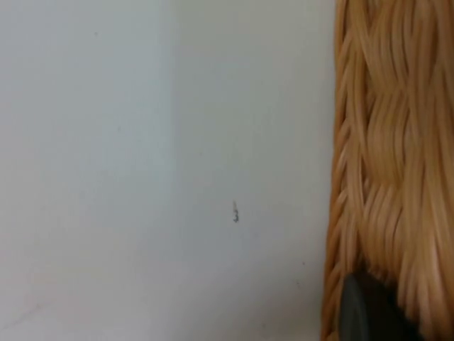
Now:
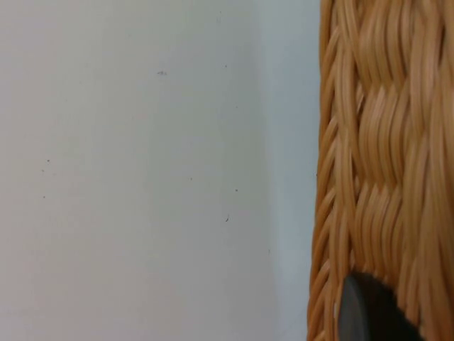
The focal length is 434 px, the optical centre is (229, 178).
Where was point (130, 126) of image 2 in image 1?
out of view
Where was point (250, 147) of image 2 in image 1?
out of view
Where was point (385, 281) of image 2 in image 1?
on the gripper
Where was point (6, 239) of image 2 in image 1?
out of view
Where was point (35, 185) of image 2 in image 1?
out of view
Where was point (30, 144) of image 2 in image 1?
out of view
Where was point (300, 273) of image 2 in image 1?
out of view
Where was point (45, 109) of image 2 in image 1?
out of view
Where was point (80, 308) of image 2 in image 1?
out of view
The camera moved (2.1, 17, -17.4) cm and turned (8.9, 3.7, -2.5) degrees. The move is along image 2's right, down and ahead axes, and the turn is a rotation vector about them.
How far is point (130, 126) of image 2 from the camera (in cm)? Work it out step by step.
Match in image 1: out of view, so can't triangulate
Depth by eye: about 30.1 cm
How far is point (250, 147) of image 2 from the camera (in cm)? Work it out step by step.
Match in image 1: out of view, so can't triangulate
Depth by eye: about 34.7 cm
